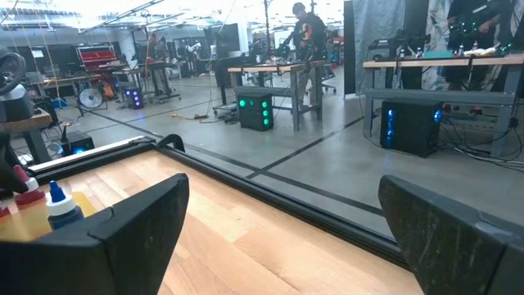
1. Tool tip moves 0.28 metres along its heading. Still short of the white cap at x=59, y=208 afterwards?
no
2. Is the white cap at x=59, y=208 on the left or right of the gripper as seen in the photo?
left
